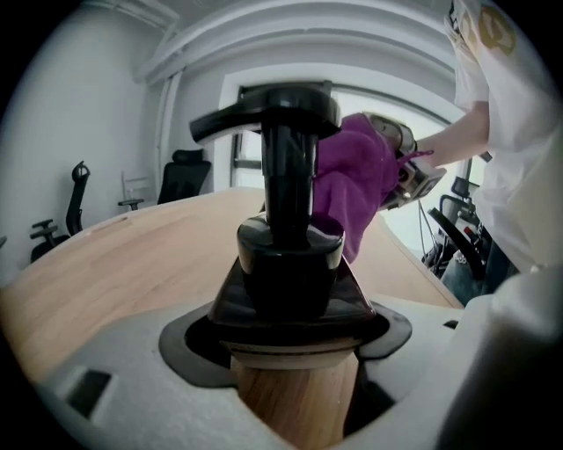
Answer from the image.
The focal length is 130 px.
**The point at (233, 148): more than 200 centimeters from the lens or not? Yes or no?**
No

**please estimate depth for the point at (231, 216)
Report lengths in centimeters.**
~29.9 centimeters

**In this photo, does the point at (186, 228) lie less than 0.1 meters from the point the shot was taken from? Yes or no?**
No

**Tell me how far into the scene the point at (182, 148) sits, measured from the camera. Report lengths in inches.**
~44.4 inches

